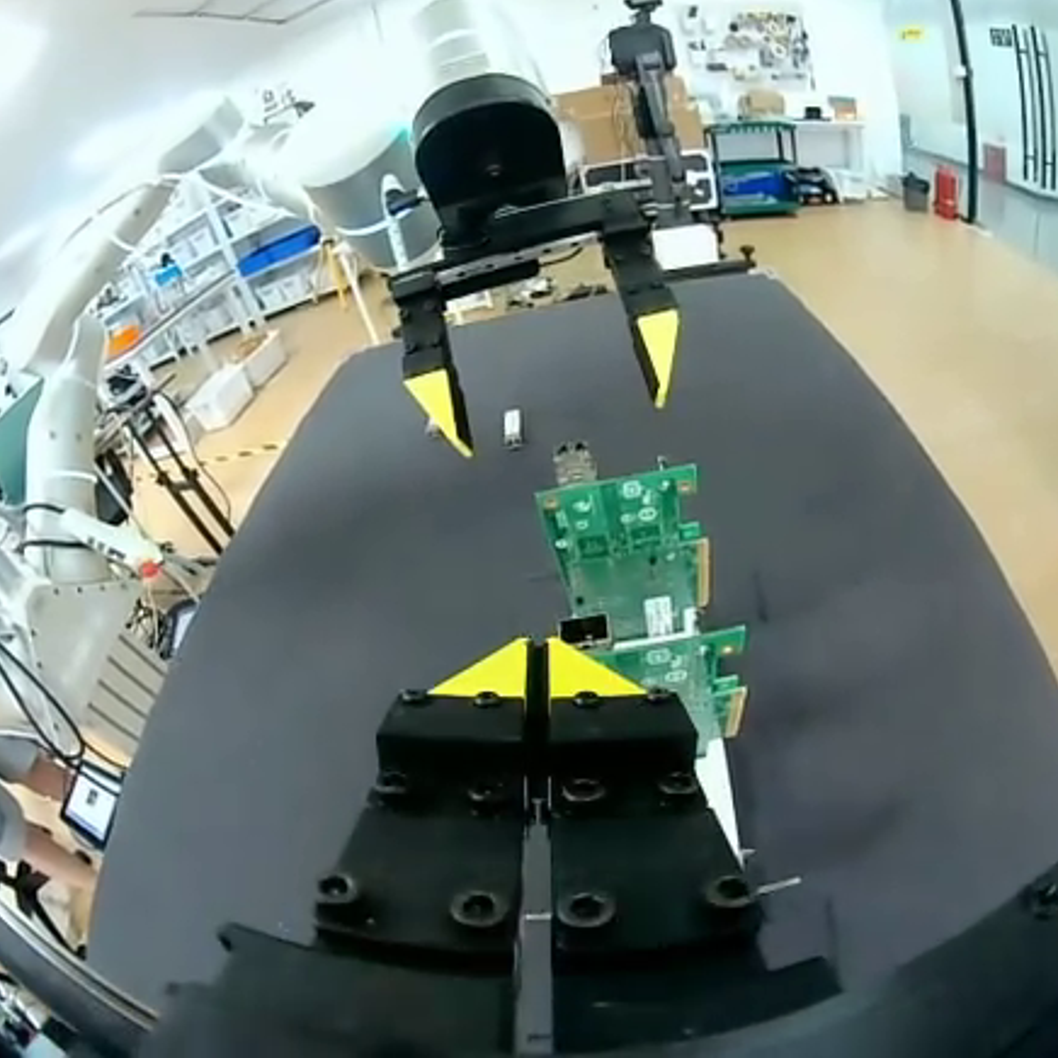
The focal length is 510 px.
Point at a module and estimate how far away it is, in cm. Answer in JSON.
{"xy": [624, 547], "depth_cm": 22.2}
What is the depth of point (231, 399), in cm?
270.5
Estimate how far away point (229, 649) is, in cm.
35.3
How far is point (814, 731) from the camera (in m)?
0.223
